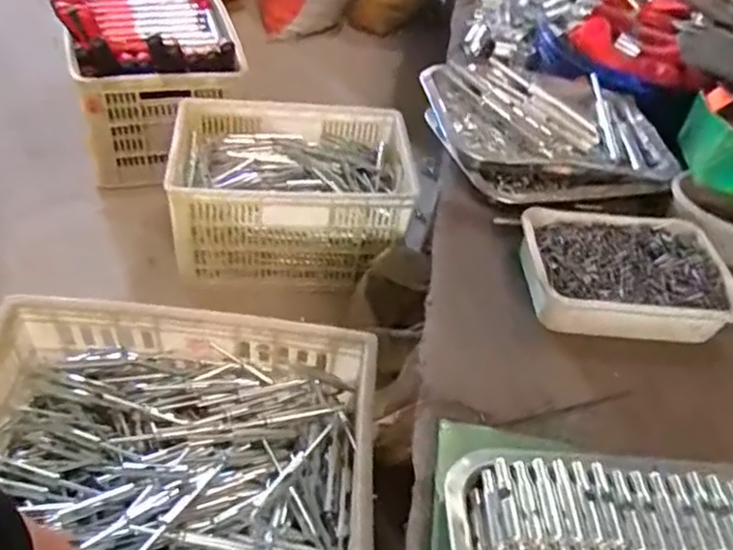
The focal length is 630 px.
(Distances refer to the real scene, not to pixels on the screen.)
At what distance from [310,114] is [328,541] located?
882 millimetres

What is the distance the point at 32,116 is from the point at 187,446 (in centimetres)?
104.2

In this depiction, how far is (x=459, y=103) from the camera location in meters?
0.710

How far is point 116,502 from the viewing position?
0.730 meters

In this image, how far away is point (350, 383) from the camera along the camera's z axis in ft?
2.983

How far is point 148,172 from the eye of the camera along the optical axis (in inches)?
56.10

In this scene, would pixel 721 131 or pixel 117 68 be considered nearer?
pixel 721 131

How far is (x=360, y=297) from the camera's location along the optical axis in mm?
1233

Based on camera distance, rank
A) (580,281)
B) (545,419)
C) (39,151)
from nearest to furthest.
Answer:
1. (545,419)
2. (580,281)
3. (39,151)

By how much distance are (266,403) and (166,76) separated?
0.770 metres

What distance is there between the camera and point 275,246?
1.224 metres

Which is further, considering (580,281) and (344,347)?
(344,347)

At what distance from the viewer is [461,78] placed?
2.386ft

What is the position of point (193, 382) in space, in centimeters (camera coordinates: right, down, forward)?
(-24.0, 14.9, 85.9)

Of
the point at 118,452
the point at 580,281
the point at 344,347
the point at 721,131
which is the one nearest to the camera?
the point at 580,281

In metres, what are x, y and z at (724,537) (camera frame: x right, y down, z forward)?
(0.216, 0.159, 0.385)

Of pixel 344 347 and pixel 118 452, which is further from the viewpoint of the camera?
pixel 344 347

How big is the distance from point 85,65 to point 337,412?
3.143ft

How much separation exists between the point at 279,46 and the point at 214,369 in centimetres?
140.0

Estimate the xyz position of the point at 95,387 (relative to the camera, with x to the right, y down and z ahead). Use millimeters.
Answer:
(-363, 150, 824)

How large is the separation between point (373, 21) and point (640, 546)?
1.973m

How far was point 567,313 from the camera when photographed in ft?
1.737

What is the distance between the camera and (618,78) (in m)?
0.794
